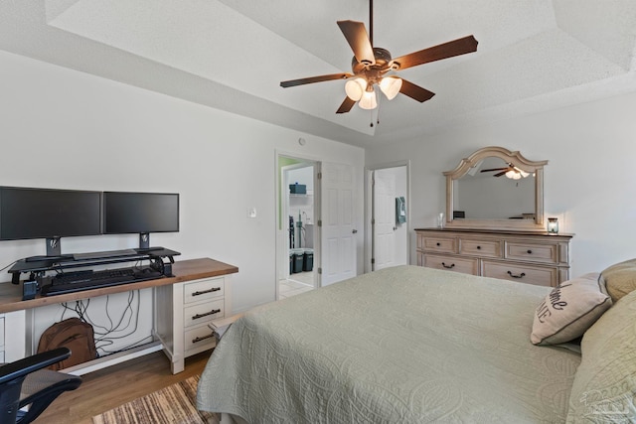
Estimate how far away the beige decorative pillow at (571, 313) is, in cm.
102.1
